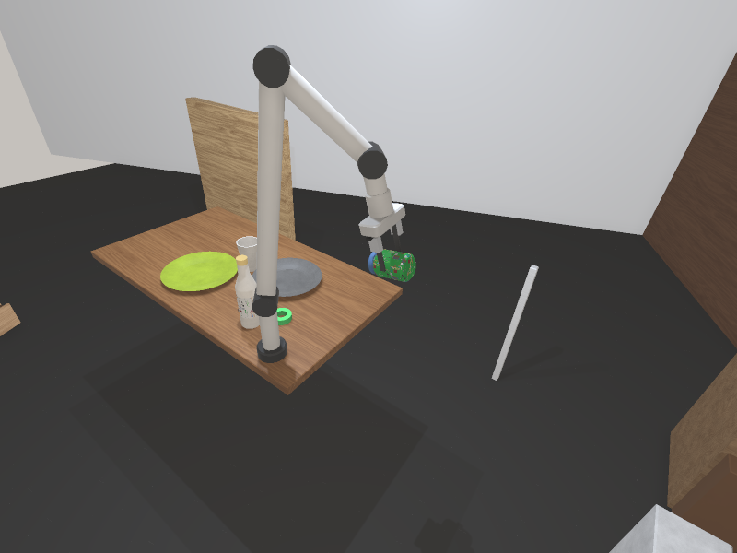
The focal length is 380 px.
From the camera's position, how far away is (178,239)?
155.8cm

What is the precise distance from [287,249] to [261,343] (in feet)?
1.884

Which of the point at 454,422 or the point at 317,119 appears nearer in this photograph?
the point at 317,119

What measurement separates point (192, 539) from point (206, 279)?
1038mm

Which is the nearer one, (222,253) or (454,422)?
(222,253)

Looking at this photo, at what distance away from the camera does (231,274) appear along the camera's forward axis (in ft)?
4.411

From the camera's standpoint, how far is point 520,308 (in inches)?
76.20

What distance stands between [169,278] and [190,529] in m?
1.023

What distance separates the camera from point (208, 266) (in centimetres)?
139.7

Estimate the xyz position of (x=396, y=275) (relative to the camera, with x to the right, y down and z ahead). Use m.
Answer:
(0.067, -0.003, 0.905)

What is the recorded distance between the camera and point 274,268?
896mm

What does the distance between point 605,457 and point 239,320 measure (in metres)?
1.873

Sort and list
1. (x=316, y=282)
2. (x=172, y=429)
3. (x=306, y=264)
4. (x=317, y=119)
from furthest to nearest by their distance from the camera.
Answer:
(x=172, y=429), (x=306, y=264), (x=316, y=282), (x=317, y=119)

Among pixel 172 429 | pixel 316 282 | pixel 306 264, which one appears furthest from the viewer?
pixel 172 429

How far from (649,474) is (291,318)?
1.886 metres

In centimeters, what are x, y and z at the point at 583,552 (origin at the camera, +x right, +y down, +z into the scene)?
(86.3, 110.6, 152.5)

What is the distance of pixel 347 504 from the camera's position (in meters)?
1.627

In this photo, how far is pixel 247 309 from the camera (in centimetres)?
110.0

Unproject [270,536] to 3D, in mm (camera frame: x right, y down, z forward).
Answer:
(-390, 1034, 1511)

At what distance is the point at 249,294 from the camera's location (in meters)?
1.075

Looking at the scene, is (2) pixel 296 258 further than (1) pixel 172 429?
No

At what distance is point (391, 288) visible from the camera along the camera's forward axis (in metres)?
1.351

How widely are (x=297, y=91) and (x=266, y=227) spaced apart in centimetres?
28.0
